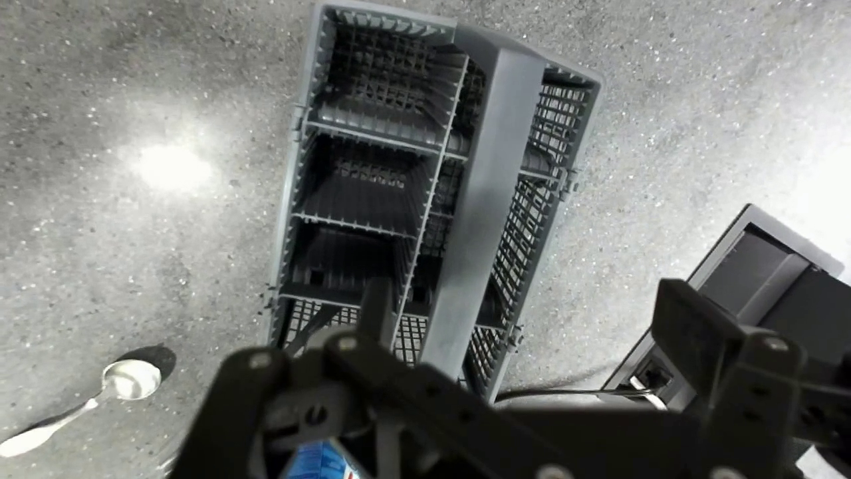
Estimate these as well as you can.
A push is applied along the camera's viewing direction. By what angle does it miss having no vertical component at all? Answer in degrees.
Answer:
67
